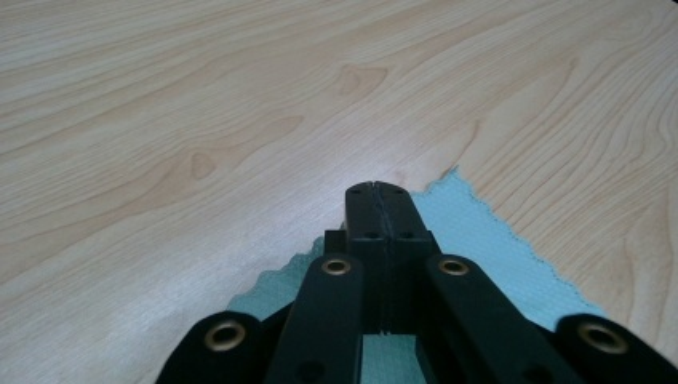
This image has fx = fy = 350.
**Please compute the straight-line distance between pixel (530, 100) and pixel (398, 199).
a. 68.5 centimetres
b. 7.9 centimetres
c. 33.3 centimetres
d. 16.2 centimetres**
d

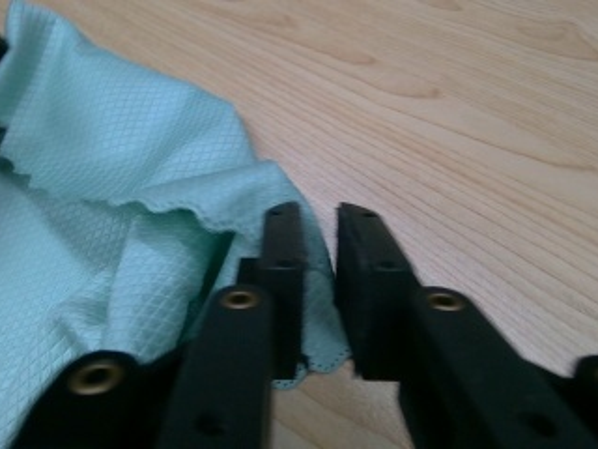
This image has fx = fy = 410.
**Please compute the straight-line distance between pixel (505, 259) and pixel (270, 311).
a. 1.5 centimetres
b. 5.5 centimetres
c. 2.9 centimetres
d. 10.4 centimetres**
d

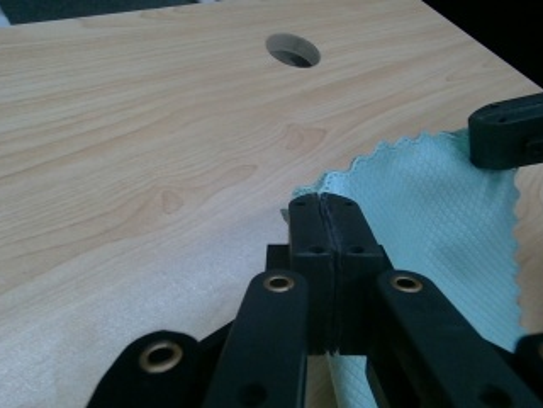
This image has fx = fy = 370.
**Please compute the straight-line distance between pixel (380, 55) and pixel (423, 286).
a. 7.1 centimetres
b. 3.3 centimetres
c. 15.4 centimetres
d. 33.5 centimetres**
d

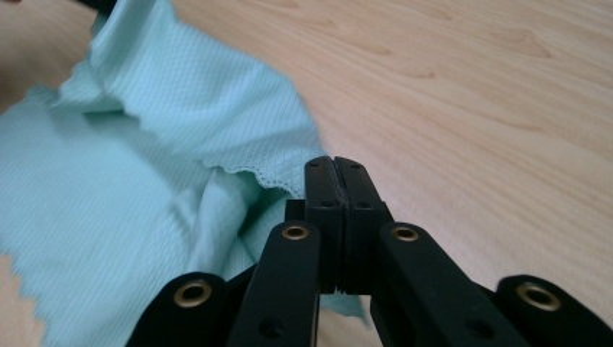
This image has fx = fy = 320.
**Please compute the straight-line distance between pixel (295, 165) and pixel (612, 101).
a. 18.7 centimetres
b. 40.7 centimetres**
a

